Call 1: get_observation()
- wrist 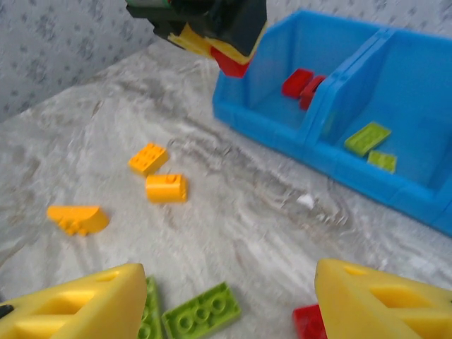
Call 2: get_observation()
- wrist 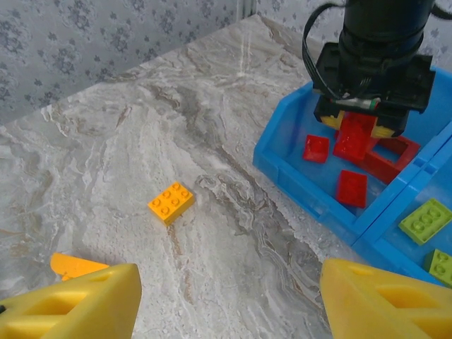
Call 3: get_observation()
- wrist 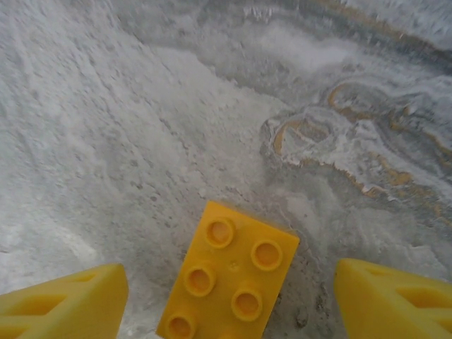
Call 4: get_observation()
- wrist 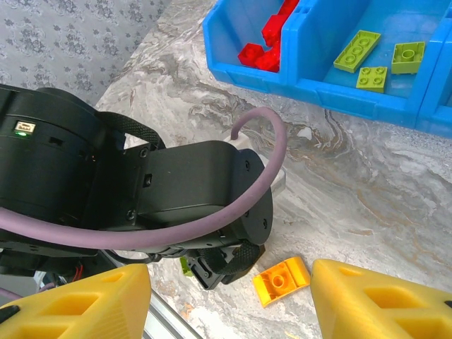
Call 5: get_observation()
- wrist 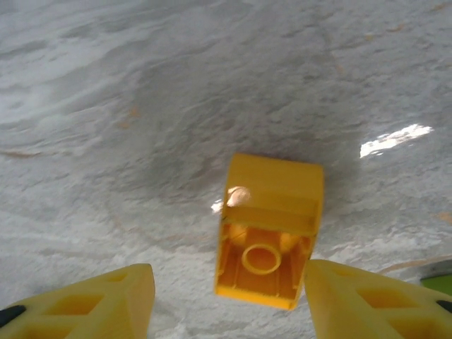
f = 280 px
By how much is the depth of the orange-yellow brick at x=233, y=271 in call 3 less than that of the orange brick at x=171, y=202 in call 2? 245 mm
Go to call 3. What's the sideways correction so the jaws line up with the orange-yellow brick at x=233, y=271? right by 1 mm
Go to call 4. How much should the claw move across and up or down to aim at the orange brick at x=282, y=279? right by 59 mm, down by 159 mm
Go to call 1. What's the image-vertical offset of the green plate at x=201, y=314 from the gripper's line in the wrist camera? down by 151 mm
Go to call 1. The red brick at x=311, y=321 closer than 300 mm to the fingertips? yes
